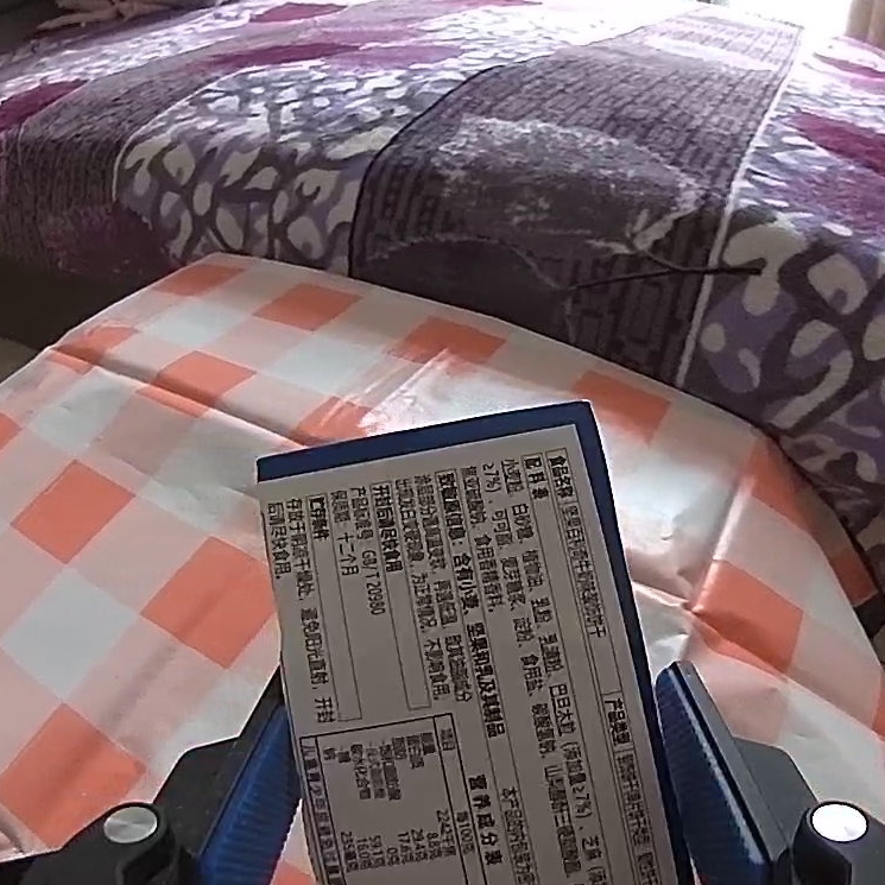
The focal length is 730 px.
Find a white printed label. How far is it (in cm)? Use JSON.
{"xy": [484, 806], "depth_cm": 9.6}
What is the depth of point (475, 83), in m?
0.59
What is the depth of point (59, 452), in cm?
38.1
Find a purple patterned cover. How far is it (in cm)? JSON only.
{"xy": [753, 210], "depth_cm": 44.1}
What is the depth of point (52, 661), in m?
0.29
